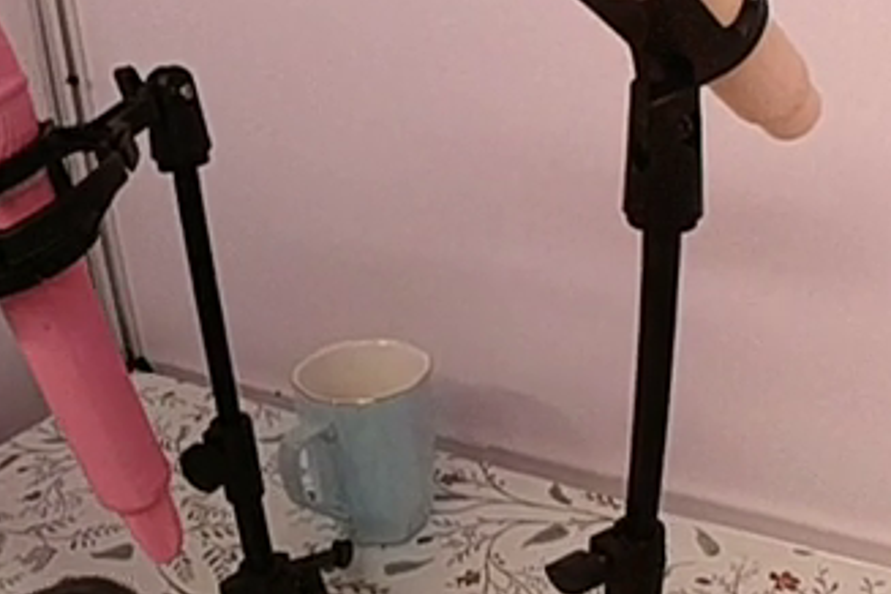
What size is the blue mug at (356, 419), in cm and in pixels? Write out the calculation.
Actual size ≈ 12.1 cm
Edge pixels: (356, 341), (356, 538)
Size in the image = 538 - 341 = 197 px
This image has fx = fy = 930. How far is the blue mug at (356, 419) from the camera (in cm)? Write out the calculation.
Depth = focal length × actual size / size in the image = 930 × 12.1 / 197 = 57.1 cm
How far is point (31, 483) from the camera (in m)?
0.70
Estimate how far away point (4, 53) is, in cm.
27.0
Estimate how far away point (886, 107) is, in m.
0.42
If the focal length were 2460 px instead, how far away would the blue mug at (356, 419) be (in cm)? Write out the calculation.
Depth = focal length × actual size / size in the image = 2460 × 12.1 / 197 = 151.1 cm
